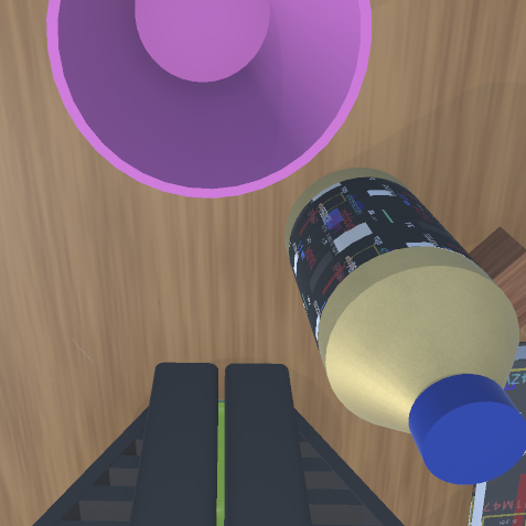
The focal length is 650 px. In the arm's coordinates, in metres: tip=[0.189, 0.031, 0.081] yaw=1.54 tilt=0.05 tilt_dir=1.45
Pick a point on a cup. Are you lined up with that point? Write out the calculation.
Cup: at (208, 85)
Spot straight below the gripper: (203, 146)
Error right in the picture ≈ 0.005 m
Error up in the picture ≈ 0.008 m
Picture right, in the arm's axes = (cos(yaw), sin(yaw)) = (cos(1.54), sin(1.54)) = (0.031, 1.000)
Picture up, in the arm's axes = (-sin(yaw), cos(yaw)) = (-1.000, 0.031)
Move = error right × picture right + error up × picture up = 0.005 × (0.031, 1.000) + 0.008 × (-1.000, 0.031) = (-0.008, 0.005) m
Goal = tip + move = (0.189, 0.031) + (-0.008, 0.005) = (0.181, 0.036) m
Length of the move = √((-0.008)² + 0.005²) = 0.009 m
Lined up (within 0.02 m)? 0.009 < 0.02, so yes
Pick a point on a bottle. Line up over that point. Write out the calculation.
Bottle: at (407, 323)
Spot straight below the gripper: (203, 146)
Error right in the picture ≈ 0.063 m
Error up in the picture ≈ -0.044 m
Picture right, in the arm's axes = (cos(yaw), sin(yaw)) = (cos(1.54), sin(1.54)) = (0.031, 1.000)
Picture up, in the arm's axes = (-sin(yaw), cos(yaw)) = (-1.000, 0.031)
Move = error right × picture right + error up × picture up = 0.063 × (0.031, 1.000) + (-0.044) × (-1.000, 0.031) = (0.046, 0.062) m
Goal = tip + move = (0.189, 0.031) + (0.046, 0.062) = (0.235, 0.093) m
Length of the move = √(0.046² + 0.062²) = 0.077 m
Lined up to begin with (within 0.02 m)? 0.077 ≥ 0.02, so no
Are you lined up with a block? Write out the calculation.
Block: at (517, 275)
Spot straight below the gripper: (203, 146)
Error right in the picture ≈ 0.145 m
Error up in the picture ≈ -0.074 m
Picture right, in the arm's axes = (cos(yaw), sin(yaw)) = (cos(1.54), sin(1.54)) = (0.031, 1.000)
Picture up, in the arm's axes = (-sin(yaw), cos(yaw)) = (-1.000, 0.031)
Move = error right × picture right + error up × picture up = 0.145 × (0.031, 1.000) + (-0.074) × (-1.000, 0.031) = (0.078, 0.143) m
Goal = tip + move = (0.189, 0.031) + (0.078, 0.143) = (0.267, 0.174) m
Length of the move = √(0.078² + 0.143²) = 0.163 m
Lined up (within 0.02 m)? 0.163 ≥ 0.02, so no
